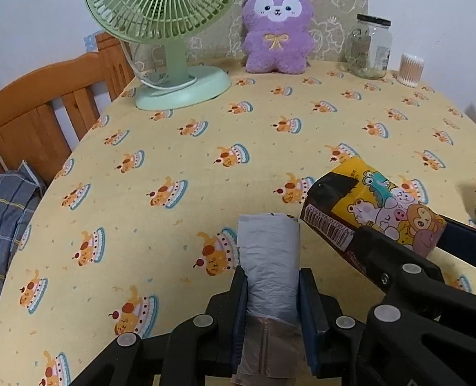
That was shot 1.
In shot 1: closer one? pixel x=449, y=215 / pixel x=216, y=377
Pixel x=216, y=377 is the nearer one.

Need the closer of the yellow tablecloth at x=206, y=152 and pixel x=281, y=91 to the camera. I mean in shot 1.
Going with the yellow tablecloth at x=206, y=152.

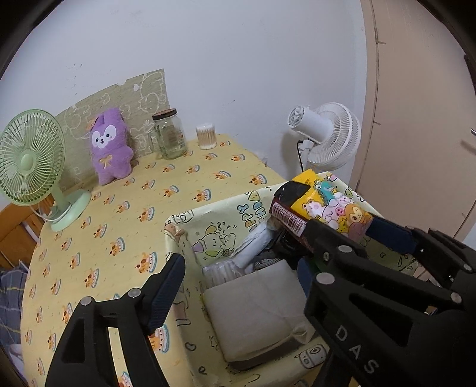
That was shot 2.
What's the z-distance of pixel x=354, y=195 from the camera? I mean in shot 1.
Looks like 4.8 inches.

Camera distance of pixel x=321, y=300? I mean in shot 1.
It's roughly 3.4 inches from the lens.

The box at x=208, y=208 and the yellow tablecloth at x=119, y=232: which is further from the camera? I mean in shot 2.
I'd go with the yellow tablecloth.

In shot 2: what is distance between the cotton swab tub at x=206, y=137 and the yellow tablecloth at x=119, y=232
Estimated: 14.0 inches.

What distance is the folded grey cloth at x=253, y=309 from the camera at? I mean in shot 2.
5.1 inches or so.

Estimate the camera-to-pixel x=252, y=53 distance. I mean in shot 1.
17.1 inches from the camera.

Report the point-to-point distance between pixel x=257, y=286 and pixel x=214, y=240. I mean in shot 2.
Straight line: 2.7 inches.

